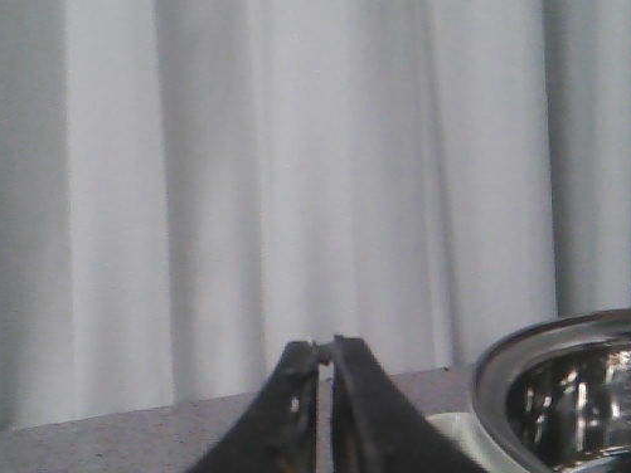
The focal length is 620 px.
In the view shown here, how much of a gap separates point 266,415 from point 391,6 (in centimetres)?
58.8

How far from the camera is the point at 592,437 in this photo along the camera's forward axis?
15.10 inches

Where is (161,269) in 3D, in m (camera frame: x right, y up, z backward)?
(-0.153, -0.033, -0.620)

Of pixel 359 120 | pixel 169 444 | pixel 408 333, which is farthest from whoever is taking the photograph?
pixel 408 333

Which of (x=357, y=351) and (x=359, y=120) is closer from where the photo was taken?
(x=357, y=351)

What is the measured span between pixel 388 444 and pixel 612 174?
27.59 inches

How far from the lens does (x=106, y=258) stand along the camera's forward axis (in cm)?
60.8

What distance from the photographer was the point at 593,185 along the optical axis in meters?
0.700

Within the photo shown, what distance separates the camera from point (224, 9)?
1.998ft

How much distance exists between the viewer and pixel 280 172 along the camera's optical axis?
629mm

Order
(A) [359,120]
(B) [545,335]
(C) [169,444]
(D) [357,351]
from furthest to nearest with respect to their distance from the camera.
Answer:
(A) [359,120]
(C) [169,444]
(B) [545,335]
(D) [357,351]

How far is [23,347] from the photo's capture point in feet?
2.040

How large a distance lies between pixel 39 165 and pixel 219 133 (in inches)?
6.80

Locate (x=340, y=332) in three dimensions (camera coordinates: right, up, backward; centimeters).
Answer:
(2.7, -10.3, -65.9)

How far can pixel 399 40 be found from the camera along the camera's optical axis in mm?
619

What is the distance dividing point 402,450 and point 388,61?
0.582 metres

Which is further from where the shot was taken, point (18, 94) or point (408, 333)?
point (408, 333)

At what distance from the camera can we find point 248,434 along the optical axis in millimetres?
80

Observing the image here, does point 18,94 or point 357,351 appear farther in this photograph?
point 18,94

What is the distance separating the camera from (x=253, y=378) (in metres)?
0.663

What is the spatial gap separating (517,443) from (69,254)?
480 mm

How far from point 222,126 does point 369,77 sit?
154 mm

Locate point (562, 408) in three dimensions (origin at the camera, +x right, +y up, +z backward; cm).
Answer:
(14.9, -10.4, -37.7)
